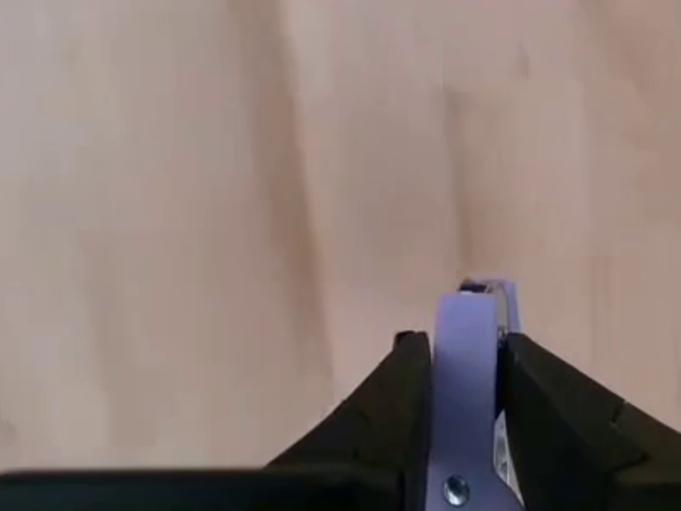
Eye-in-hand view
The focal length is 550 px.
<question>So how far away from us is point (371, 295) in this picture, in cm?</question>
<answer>18</answer>
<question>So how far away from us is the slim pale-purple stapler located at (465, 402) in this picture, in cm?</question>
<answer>9</answer>
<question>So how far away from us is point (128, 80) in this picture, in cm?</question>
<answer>17</answer>
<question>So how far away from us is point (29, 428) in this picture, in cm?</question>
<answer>19</answer>
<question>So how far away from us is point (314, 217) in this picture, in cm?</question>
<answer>18</answer>
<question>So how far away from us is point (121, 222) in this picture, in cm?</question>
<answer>18</answer>
